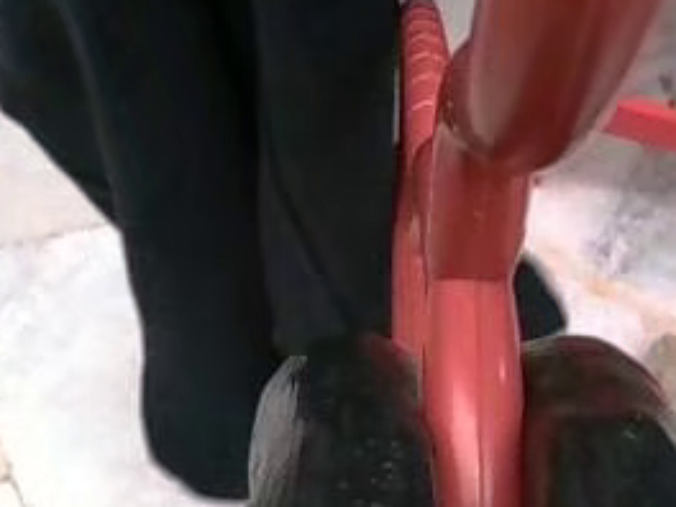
Where along the depth axis is the surface at 562,98, counting from the camera? Answer in mm. Format: JSON
Answer: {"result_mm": 63}
If I'm looking through this camera, how far away is the surface at 605,492? Answer in mm. Format: JSON
Answer: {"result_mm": 64}
I'm wondering how far the surface at 664,428 is from the surface at 549,3. Answer in mm. Format: JSON
Answer: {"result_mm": 30}
